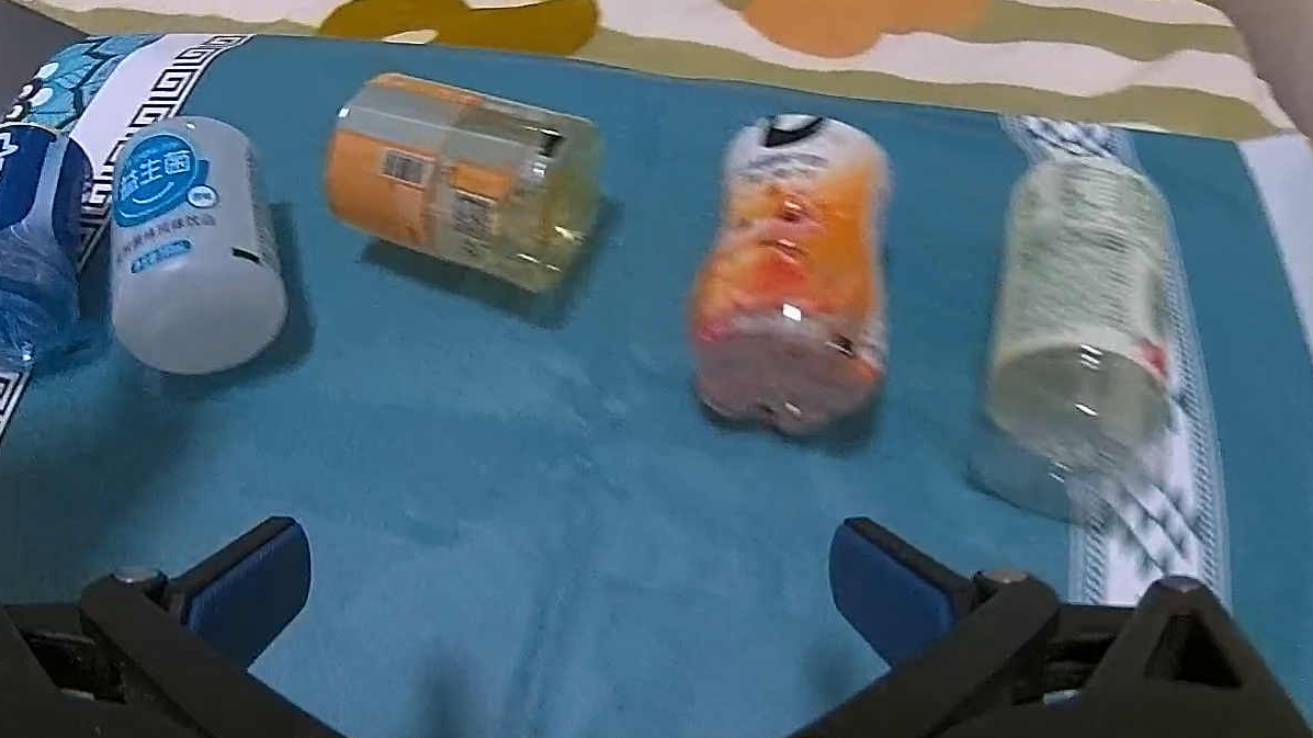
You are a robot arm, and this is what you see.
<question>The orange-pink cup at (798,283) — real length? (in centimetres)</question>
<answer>Maybe 10.3 centimetres.</answer>
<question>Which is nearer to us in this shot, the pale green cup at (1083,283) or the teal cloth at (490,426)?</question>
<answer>Pretty sure it's the pale green cup.</answer>
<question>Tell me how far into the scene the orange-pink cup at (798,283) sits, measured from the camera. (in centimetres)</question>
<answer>Around 21.9 centimetres.</answer>
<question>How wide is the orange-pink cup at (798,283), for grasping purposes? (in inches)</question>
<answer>It's about 2.2 inches across.</answer>
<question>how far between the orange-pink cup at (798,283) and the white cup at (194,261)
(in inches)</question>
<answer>I'd say 7.1 inches.</answer>
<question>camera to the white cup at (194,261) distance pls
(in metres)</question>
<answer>Approximately 0.238 metres.</answer>
